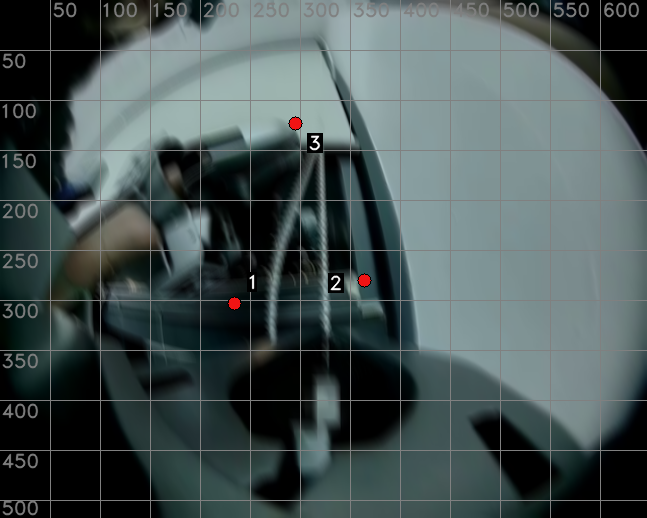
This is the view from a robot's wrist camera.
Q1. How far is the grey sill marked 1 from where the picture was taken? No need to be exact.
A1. It's about 217 mm away.

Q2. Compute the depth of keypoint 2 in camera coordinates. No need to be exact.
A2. Roughly 221 mm.

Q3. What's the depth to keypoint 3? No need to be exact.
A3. About 277 mm.

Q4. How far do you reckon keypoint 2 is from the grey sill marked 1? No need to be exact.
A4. About 207 mm apart.

